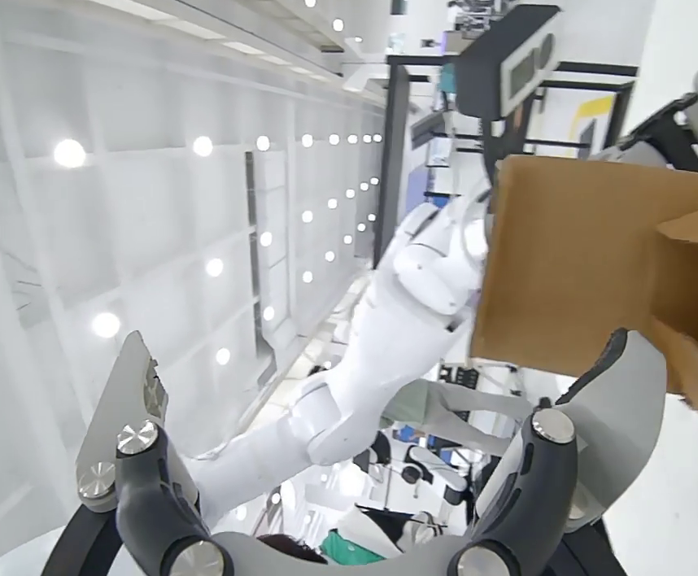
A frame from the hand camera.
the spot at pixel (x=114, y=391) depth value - 9.6 centimeters
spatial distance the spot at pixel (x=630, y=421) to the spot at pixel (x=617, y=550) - 35.8 centimeters
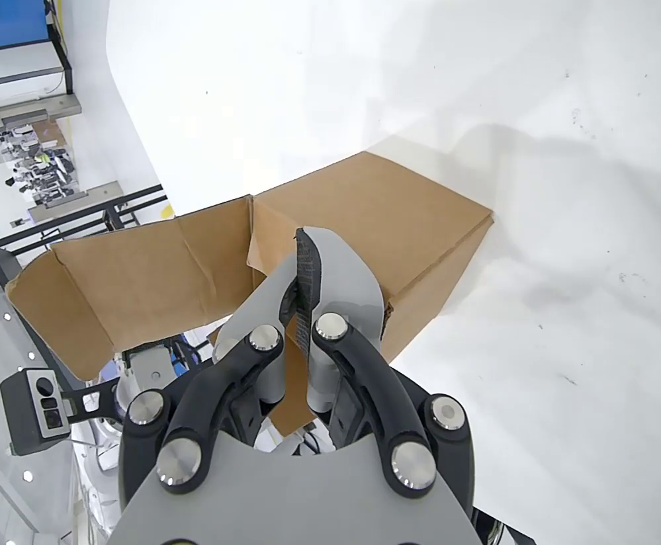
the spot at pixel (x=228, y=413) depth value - 7.2 centimeters
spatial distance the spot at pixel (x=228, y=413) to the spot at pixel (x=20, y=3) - 404.6 centimeters
